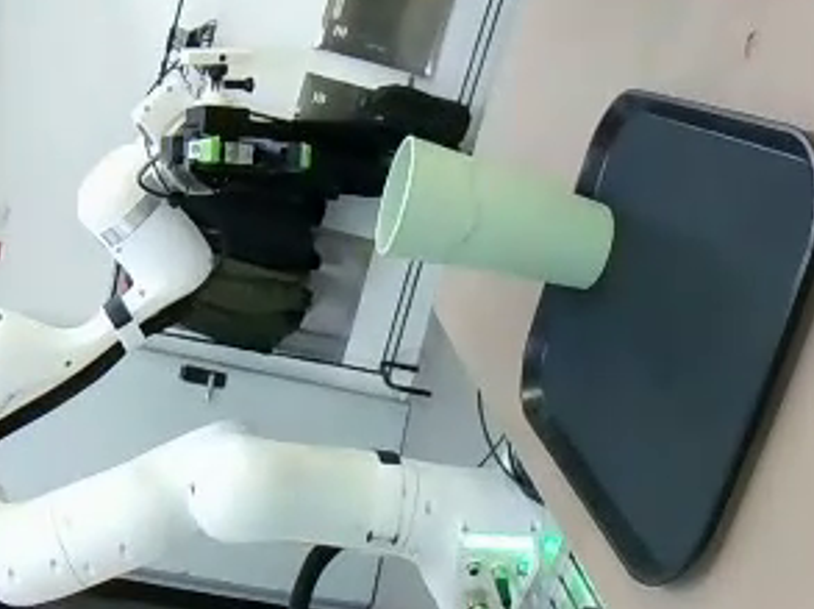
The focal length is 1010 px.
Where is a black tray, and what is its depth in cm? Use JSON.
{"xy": [657, 368], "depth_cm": 61.9}
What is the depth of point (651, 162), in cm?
67.5
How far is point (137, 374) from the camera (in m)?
4.305
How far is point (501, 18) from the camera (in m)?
4.179
